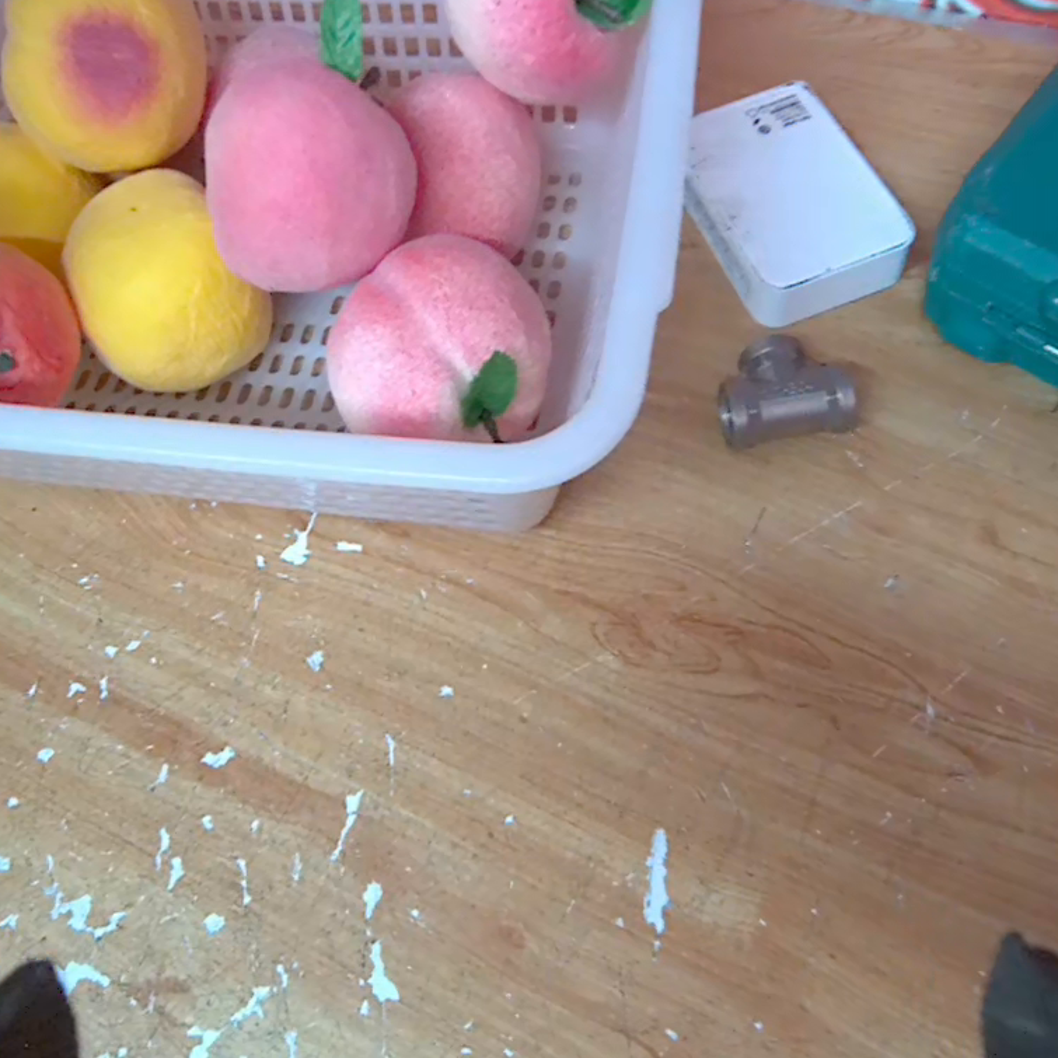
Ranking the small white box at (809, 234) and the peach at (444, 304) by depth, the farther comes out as the small white box.
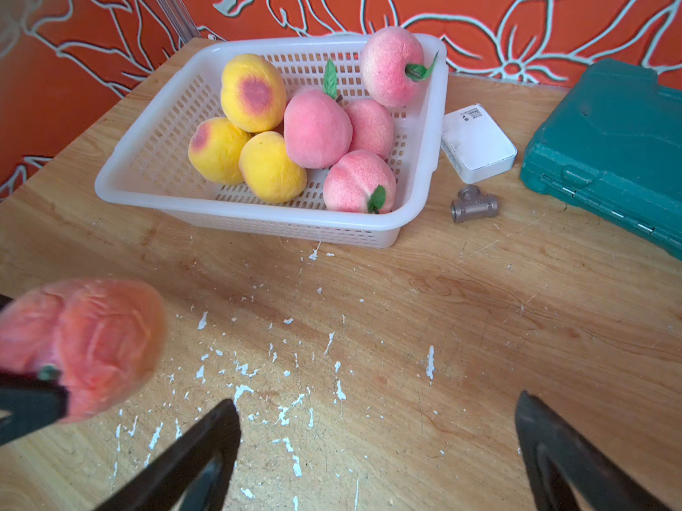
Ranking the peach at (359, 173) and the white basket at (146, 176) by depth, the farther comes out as the white basket.
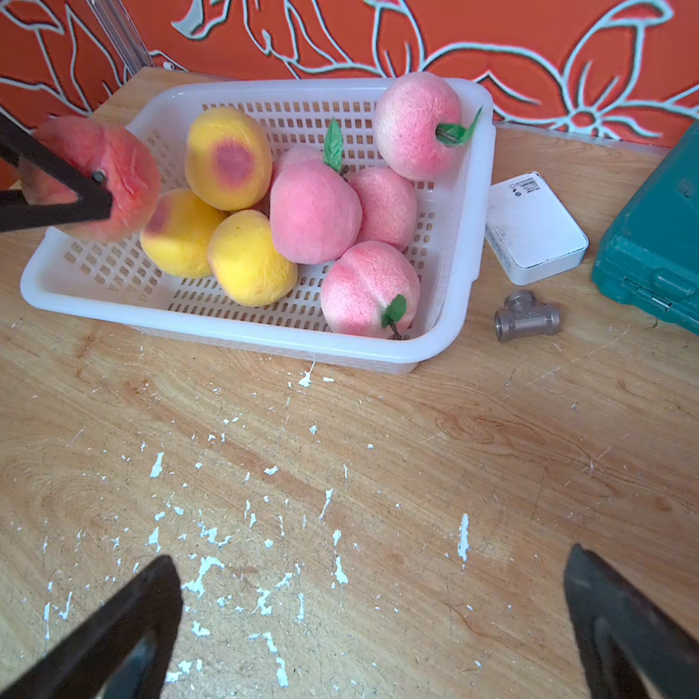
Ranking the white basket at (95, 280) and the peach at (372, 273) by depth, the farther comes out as the white basket.
